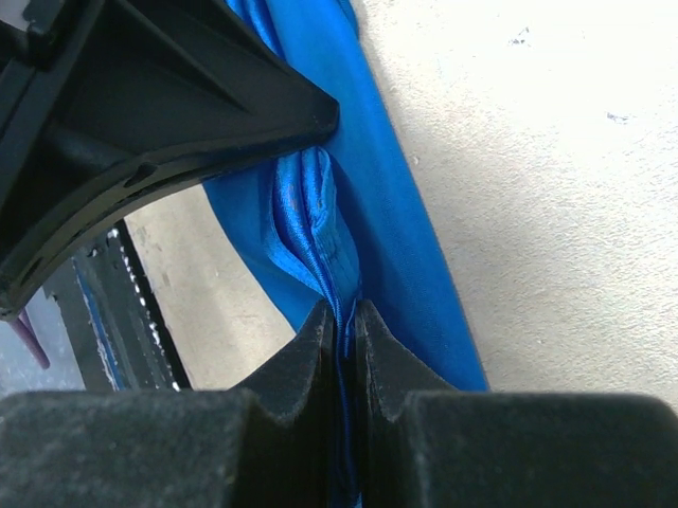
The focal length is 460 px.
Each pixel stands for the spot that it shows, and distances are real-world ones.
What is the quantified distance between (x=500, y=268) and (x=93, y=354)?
29.8 centimetres

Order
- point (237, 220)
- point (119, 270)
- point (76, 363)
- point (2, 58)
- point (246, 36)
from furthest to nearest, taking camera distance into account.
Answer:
1. point (76, 363)
2. point (119, 270)
3. point (237, 220)
4. point (246, 36)
5. point (2, 58)

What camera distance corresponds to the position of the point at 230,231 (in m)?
0.18

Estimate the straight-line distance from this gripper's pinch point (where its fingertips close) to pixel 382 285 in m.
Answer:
0.02

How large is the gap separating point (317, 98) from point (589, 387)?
0.412 ft

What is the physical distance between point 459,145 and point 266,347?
0.13 m

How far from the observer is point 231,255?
0.23 metres

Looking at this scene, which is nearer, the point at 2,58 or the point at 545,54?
the point at 2,58

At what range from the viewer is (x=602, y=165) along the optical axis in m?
0.12

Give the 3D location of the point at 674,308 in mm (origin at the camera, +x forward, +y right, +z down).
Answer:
(113, 84, 14)

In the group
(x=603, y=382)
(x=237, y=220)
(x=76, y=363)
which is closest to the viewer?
(x=603, y=382)

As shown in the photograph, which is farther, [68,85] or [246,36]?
[246,36]

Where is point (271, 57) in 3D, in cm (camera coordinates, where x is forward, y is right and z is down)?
(15.1, -2.2, -6.4)

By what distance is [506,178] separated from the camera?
0.14m

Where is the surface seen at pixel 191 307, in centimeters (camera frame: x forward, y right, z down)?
(25.3, -8.1, 2.9)

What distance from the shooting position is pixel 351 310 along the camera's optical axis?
5.22 inches

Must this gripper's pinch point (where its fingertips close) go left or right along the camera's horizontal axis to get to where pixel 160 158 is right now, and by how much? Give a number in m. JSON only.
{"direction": "left", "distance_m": 0.047}

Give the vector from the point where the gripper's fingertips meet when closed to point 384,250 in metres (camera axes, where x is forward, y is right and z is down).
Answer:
(0.007, 0.013, -0.019)

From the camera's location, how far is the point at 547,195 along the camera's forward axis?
130 millimetres

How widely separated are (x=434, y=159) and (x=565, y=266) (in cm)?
5.3

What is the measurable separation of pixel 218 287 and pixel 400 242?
0.385 feet

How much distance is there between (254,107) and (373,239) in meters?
0.06

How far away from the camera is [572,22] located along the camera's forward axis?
123mm

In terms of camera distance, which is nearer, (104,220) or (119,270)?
(104,220)

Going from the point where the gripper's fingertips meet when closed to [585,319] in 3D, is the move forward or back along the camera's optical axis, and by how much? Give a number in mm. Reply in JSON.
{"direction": "back", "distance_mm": 23}

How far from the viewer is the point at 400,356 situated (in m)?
0.10

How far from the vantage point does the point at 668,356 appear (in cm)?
11.4
